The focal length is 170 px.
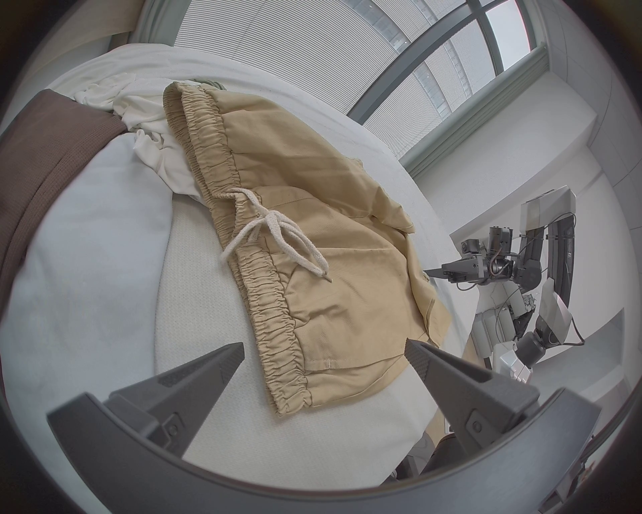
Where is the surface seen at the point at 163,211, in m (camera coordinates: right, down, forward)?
(-0.128, -0.037, 0.109)

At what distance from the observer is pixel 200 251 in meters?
0.124

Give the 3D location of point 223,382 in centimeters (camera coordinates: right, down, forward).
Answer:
(-4.7, 6.1, 6.6)

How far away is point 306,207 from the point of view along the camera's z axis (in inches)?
7.07

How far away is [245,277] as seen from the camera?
13.0 centimetres

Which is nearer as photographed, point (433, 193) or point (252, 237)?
point (252, 237)

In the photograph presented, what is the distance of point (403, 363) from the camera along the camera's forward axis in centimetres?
18.9

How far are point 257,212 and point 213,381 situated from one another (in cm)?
12.1

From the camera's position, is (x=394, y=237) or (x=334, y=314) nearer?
(x=334, y=314)

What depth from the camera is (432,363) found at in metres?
0.063

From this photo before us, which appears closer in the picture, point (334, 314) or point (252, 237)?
point (252, 237)

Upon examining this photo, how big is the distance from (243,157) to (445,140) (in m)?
2.083

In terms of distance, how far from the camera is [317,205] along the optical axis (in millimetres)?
185

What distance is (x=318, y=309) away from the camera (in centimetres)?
14.9

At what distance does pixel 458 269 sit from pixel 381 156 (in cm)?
71.1

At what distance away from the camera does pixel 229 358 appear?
0.074 meters

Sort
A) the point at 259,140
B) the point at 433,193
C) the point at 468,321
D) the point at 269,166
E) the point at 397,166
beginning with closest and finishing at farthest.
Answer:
1. the point at 259,140
2. the point at 269,166
3. the point at 468,321
4. the point at 397,166
5. the point at 433,193

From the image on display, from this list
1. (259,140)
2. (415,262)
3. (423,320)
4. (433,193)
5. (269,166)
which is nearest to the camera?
(259,140)

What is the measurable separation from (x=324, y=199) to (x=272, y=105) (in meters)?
0.112

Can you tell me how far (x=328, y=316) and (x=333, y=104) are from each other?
1.522 metres

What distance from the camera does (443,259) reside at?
0.524 meters

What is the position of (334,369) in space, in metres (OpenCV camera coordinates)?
(0.012, 0.093, 0.128)

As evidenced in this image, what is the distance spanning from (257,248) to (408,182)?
3.279 ft
